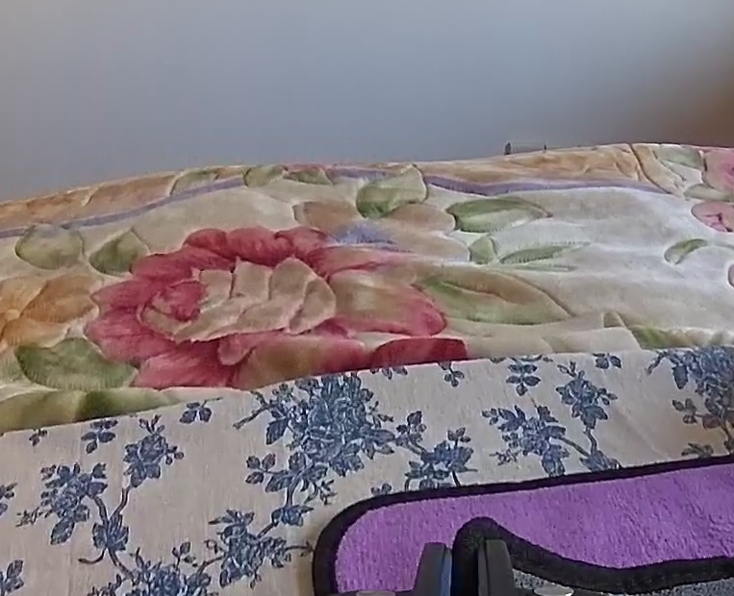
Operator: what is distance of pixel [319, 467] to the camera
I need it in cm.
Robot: Around 32.5 centimeters
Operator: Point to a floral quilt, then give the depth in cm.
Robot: [271, 296], 54.9 centimeters
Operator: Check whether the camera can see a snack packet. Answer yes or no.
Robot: No
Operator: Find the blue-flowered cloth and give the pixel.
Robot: [98, 527]
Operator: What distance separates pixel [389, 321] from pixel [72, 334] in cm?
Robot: Around 23.5 centimeters
